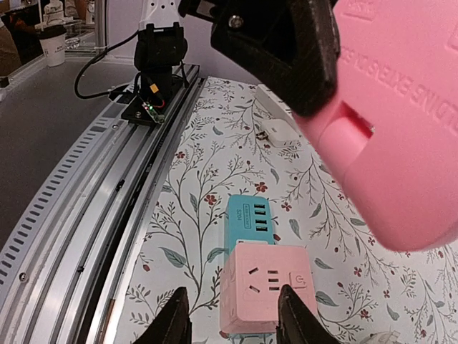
Is it left or right that the metal rail at pixel x=107, y=215 needs to move in order to be horizontally centred in the image?
right
In image coordinates, is the end effector's position right of the cube at pixel x=268, y=286? Return a boolean.
false
Is the metal rail at pixel x=107, y=215 farther from or closer to the camera than the cube at pixel x=268, y=286? State which.
farther
Vertically in the frame, which direction is the cube at pixel x=268, y=286 from the metal rail at pixel x=107, y=215: down or up?
down
